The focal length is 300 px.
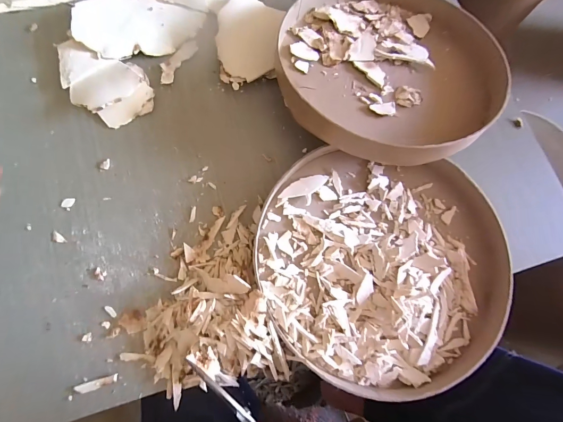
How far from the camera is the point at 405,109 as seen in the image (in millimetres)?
404

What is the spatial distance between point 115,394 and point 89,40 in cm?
48.0

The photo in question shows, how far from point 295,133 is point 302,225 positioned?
0.443 ft

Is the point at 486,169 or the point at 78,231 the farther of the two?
the point at 486,169

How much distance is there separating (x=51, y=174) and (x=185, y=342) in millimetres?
298

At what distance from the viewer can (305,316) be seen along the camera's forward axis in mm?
367

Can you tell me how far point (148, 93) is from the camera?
1.346 ft

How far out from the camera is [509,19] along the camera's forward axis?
87.6cm

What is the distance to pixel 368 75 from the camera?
16.40 inches

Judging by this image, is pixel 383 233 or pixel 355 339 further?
pixel 383 233

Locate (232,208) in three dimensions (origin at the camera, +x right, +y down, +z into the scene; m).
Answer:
(-0.069, -0.004, 0.406)

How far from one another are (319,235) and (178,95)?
0.950ft

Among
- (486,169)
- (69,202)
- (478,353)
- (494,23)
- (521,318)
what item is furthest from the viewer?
(494,23)

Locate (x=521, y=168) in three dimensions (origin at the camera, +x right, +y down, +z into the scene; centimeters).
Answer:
(34.5, -6.3, 44.7)

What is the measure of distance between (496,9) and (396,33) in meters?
0.716

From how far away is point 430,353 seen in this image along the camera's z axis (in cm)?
36.0

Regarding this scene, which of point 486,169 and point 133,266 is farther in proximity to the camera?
point 486,169

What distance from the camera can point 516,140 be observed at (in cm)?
44.8

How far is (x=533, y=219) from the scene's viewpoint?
0.437m

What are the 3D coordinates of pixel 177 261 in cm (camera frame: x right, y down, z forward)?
(-13.8, 6.6, 38.8)

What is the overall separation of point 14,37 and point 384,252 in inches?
24.64

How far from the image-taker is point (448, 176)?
0.408 m

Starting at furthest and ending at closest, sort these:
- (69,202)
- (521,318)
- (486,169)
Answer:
1. (521,318)
2. (486,169)
3. (69,202)
